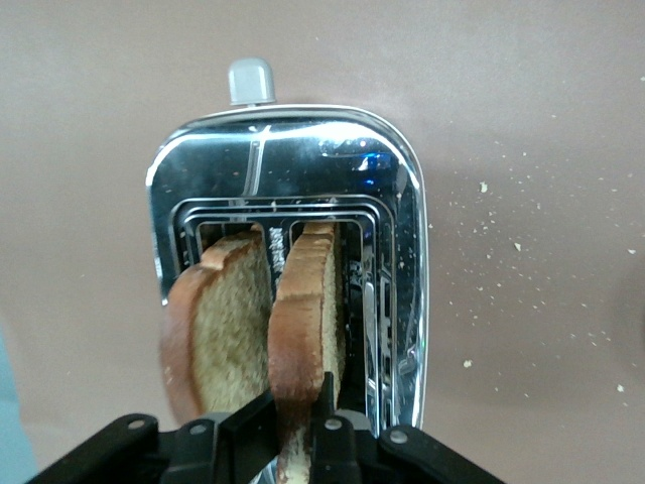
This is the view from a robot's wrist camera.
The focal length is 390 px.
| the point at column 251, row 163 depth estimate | 19.2 cm |
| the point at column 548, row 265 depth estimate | 36.8 cm |
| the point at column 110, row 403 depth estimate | 50.9 cm |
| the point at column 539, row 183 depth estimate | 34.7 cm |
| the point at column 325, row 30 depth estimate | 33.7 cm |
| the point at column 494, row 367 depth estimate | 40.8 cm |
